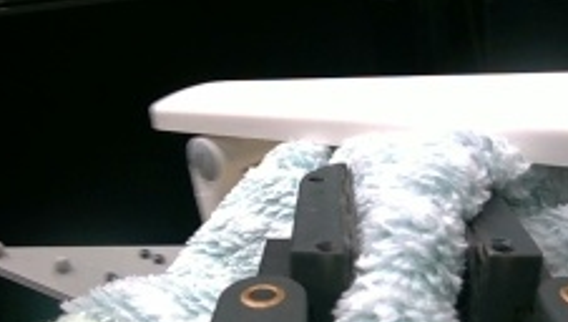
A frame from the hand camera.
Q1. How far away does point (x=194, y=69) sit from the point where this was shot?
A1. About 134.3 centimetres.

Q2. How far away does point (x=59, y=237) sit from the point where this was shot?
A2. About 122.7 centimetres.

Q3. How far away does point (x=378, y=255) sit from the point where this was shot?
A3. About 7.7 centimetres.

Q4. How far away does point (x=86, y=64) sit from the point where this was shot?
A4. About 120.7 centimetres.

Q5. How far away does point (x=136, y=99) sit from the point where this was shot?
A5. About 127.9 centimetres.

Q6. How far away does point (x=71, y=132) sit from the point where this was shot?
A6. About 121.1 centimetres.

